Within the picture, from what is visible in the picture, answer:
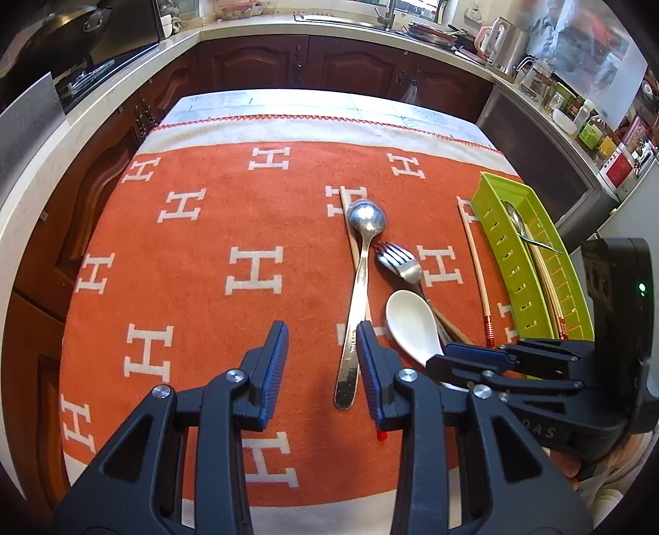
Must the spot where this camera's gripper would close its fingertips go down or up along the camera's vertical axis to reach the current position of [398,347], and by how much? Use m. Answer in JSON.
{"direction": "down", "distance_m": 0.035}

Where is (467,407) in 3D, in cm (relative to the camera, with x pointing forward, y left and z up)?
(6.2, -4.7, -4.8)

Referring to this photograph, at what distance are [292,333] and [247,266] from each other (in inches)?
2.66

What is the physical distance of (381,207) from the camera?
0.846 feet

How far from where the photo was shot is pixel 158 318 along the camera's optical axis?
0.170m

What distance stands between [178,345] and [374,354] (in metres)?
0.152

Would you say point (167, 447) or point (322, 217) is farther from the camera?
point (322, 217)

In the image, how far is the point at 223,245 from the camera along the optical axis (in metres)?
0.213

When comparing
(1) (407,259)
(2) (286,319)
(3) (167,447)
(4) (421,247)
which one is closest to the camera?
(3) (167,447)

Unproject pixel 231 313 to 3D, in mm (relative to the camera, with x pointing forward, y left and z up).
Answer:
(184, 71, -42)

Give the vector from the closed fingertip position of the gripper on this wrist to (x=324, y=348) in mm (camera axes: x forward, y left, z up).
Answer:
(49, -1, -31)

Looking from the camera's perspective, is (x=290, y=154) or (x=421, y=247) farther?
(x=290, y=154)

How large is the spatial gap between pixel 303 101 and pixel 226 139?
174mm

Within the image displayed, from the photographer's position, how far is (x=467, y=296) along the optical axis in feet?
0.715

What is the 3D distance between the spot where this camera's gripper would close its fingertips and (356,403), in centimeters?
8.0

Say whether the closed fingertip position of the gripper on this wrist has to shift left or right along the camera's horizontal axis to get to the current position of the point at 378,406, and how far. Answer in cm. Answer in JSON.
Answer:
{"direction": "right", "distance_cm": 1.8}

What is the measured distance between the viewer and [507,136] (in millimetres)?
681

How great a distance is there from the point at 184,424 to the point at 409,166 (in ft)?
1.130

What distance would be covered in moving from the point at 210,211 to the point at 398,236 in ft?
0.618

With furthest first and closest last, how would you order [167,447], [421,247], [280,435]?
[421,247] > [280,435] > [167,447]

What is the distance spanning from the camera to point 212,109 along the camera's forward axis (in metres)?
0.345

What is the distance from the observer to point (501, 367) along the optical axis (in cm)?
13.6

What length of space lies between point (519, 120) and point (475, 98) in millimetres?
242

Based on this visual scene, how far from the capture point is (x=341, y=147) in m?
0.309

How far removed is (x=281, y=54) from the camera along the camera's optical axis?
23.72 inches

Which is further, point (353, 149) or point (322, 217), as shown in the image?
point (353, 149)

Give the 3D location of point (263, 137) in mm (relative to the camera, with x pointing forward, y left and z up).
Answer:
(303, 79, 162)
